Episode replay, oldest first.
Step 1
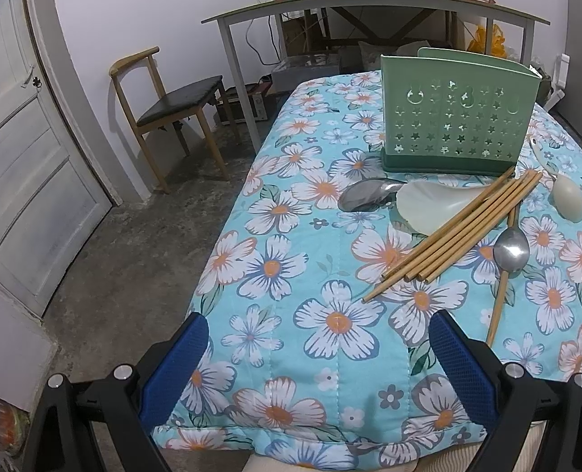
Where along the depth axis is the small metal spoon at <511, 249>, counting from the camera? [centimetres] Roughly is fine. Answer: 19
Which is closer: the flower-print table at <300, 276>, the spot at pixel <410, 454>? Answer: spot at pixel <410, 454>
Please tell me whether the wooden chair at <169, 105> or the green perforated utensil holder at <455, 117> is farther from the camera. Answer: wooden chair
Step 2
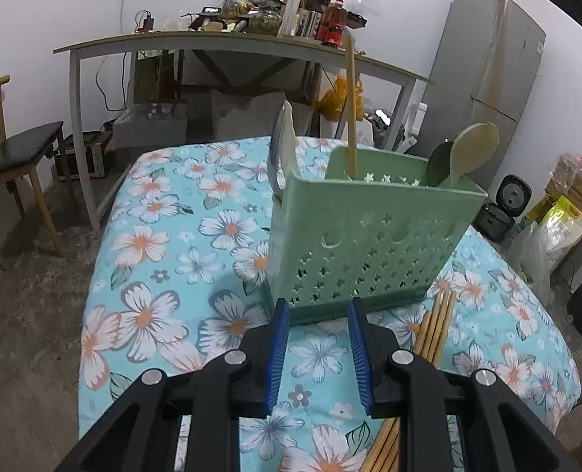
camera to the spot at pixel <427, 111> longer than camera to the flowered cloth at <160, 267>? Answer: yes
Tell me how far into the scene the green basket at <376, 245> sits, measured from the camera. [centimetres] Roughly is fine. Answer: 20
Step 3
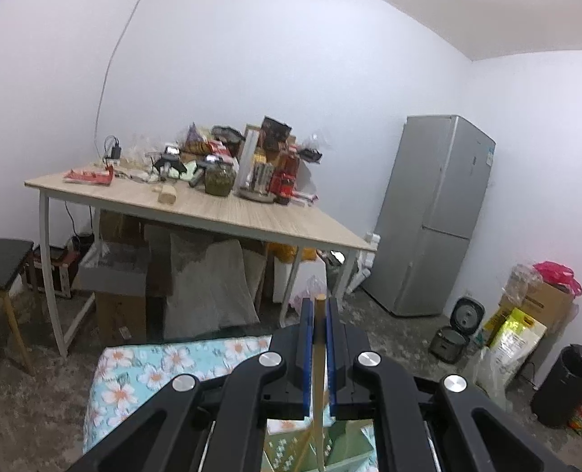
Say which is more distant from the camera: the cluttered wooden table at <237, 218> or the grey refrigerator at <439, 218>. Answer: grey refrigerator
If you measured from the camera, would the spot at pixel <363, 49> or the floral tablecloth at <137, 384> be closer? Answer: floral tablecloth at <137, 384>
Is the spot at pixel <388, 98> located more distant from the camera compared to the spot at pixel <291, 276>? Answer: yes
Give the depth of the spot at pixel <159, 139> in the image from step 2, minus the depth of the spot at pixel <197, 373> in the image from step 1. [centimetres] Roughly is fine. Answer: 69
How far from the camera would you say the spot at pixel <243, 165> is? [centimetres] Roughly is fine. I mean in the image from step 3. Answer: 126
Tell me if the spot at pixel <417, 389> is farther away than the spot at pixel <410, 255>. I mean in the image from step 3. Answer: no
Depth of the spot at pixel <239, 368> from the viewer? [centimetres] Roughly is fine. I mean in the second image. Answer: 8
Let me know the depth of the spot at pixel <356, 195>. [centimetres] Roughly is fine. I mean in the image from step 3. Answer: 232
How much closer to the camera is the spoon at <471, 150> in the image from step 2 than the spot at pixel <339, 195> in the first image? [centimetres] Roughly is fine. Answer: 9
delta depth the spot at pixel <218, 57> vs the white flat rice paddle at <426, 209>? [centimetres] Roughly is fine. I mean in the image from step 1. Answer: 129
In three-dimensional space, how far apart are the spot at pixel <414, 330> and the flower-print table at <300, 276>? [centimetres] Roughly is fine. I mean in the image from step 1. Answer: 10
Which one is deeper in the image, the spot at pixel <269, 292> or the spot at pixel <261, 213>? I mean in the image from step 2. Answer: spot at pixel <261, 213>
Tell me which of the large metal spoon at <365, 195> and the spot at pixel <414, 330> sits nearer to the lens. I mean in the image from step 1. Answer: spot at pixel <414, 330>
